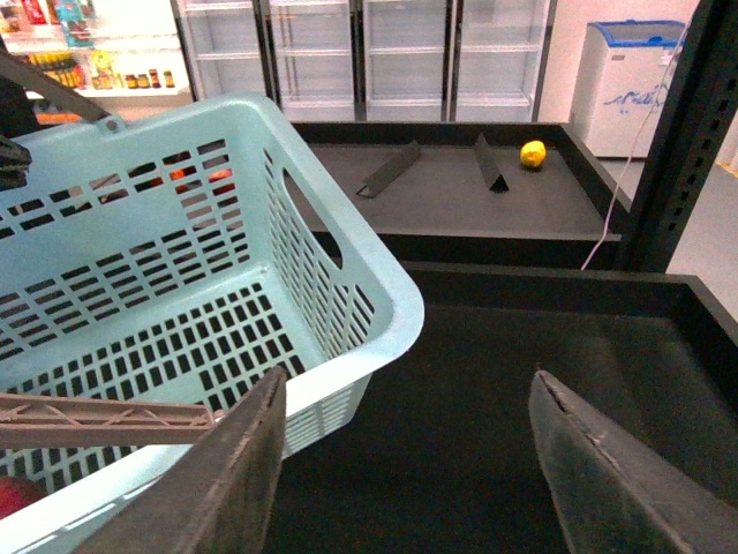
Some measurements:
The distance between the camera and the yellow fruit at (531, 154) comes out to 111.0 cm.
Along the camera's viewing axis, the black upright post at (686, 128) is 60.3 cm out.
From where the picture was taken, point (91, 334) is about 45.5 cm away.
